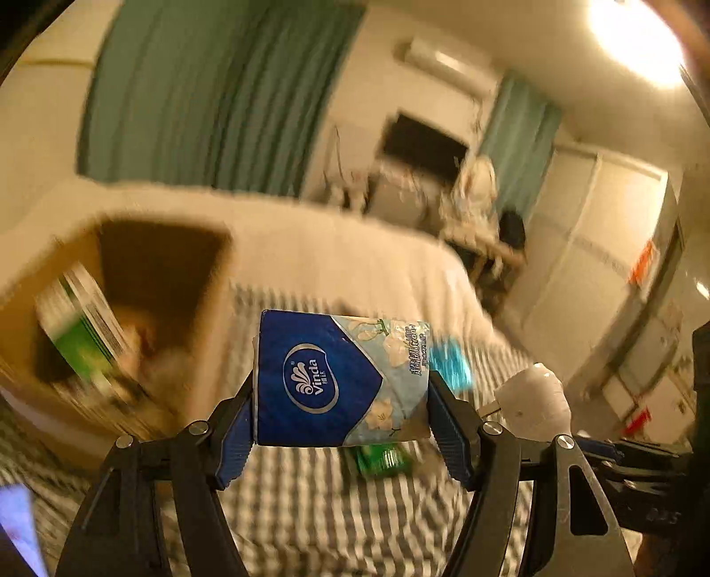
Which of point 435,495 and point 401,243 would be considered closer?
point 435,495

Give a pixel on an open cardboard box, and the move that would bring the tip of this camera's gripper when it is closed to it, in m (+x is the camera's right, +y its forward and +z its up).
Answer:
(132,266), offset (-0.293, 0.154, 0.081)

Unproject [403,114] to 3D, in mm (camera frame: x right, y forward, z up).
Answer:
(441, 1792, 1499)

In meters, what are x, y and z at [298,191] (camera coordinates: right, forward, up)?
(-0.399, 2.053, 0.885)

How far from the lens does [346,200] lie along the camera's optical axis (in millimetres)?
1835

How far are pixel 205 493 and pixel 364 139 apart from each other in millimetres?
2283

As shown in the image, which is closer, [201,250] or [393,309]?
[201,250]

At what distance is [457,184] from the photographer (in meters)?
2.079

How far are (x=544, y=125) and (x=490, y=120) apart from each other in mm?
710

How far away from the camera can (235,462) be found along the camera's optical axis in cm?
7.0

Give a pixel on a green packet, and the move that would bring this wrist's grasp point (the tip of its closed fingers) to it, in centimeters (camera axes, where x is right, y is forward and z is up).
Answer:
(382, 457), offset (3.7, 13.2, -13.6)

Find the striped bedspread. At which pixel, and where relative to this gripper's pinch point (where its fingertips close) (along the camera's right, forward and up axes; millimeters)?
(309,501), offset (-36, 77, -155)

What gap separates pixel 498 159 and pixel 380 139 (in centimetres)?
110.0

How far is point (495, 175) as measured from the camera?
80.40 inches

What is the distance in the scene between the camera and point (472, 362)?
0.461 metres

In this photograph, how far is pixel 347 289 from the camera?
0.517 metres

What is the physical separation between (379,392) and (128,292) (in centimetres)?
38.5

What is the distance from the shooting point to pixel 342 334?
0.103 meters

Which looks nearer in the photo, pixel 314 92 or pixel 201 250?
pixel 201 250

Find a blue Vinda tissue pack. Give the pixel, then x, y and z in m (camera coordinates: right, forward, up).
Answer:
[338,376], at (-0.004, 0.097, -0.027)

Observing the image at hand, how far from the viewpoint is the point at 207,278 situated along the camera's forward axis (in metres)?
0.319
